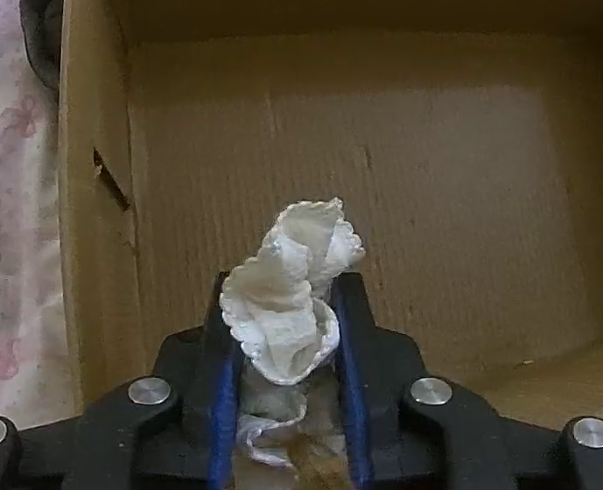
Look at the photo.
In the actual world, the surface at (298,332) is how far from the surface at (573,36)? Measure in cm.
about 27.7 centimetres
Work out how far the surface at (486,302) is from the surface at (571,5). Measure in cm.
about 16.3 centimetres
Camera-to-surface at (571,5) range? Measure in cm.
about 24.2 centimetres
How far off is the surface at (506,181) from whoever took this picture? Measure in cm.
about 25.0 centimetres
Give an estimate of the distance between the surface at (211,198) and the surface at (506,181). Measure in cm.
about 14.1 centimetres
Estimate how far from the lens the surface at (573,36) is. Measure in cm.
about 27.4 centimetres
